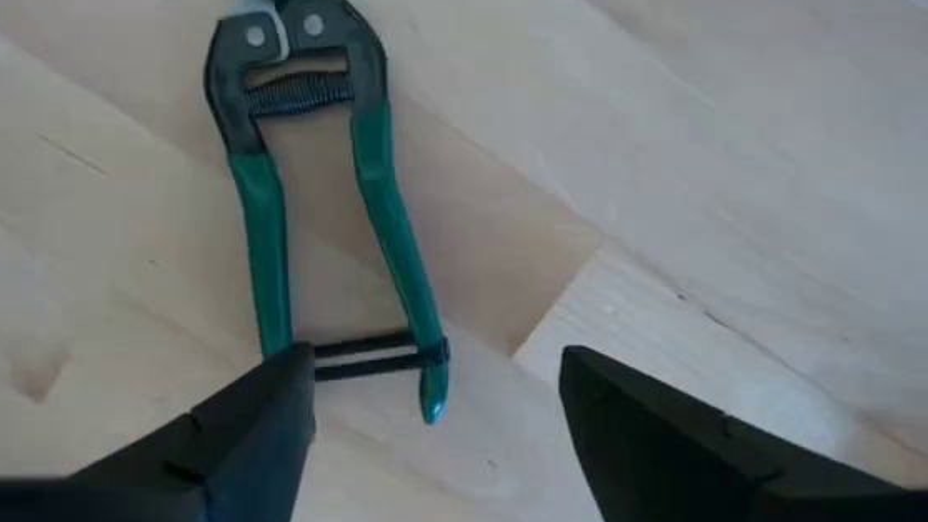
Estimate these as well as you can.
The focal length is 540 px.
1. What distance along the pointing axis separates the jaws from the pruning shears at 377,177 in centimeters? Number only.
4.2
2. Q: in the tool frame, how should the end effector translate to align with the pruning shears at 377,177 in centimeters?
left by 1.5 / up by 3.1
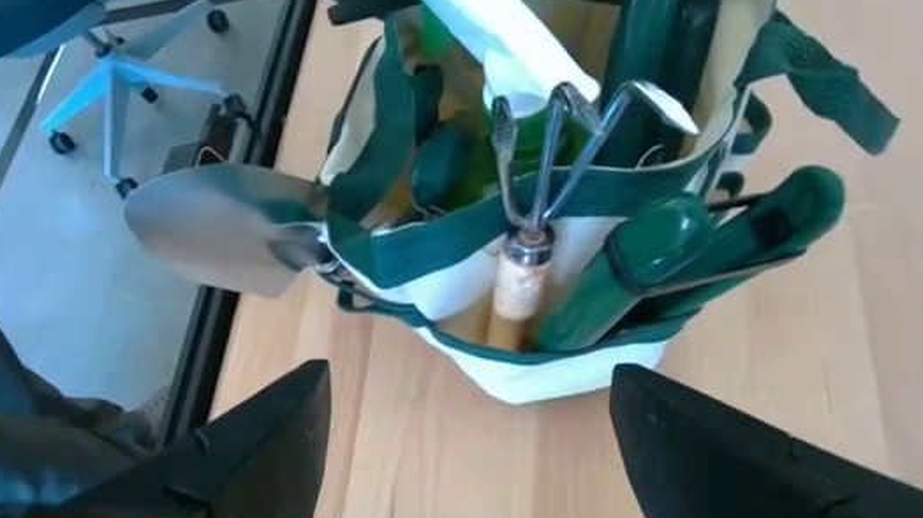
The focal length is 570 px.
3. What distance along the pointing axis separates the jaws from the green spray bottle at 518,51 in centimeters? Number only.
9.5
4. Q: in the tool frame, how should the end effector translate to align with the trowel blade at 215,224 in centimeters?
left by 7.8 / up by 1.1
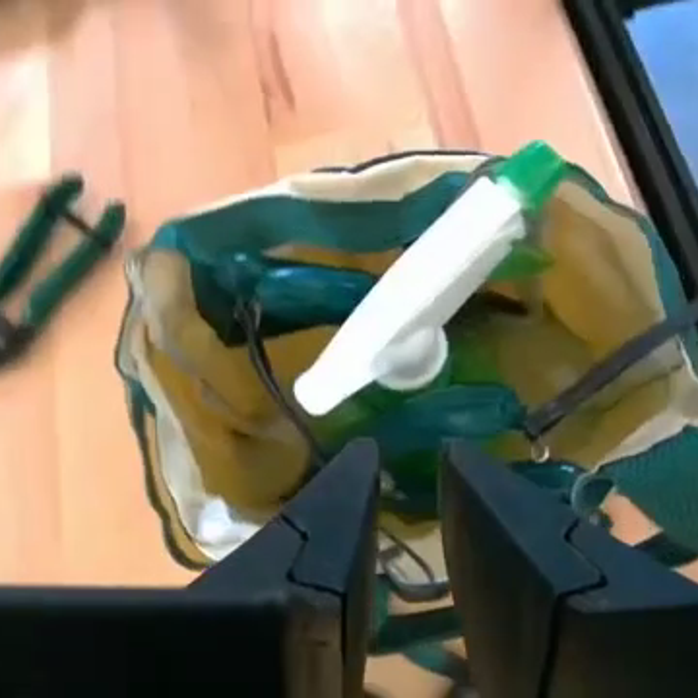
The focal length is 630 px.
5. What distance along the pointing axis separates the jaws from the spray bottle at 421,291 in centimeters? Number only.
6.2
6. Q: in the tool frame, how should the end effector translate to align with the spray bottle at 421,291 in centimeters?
right by 0.9 / up by 1.5
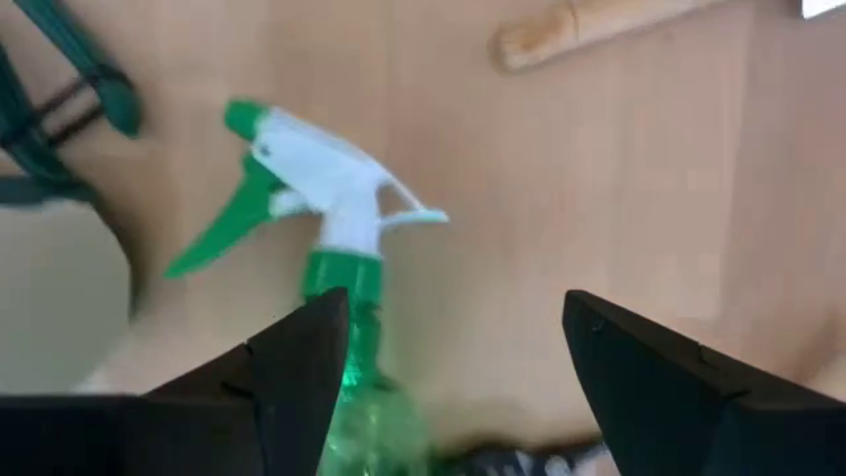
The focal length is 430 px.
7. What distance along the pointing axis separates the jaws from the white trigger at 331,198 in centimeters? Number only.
5.5
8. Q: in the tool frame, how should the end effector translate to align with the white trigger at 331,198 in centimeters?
left by 4.3 / up by 1.3
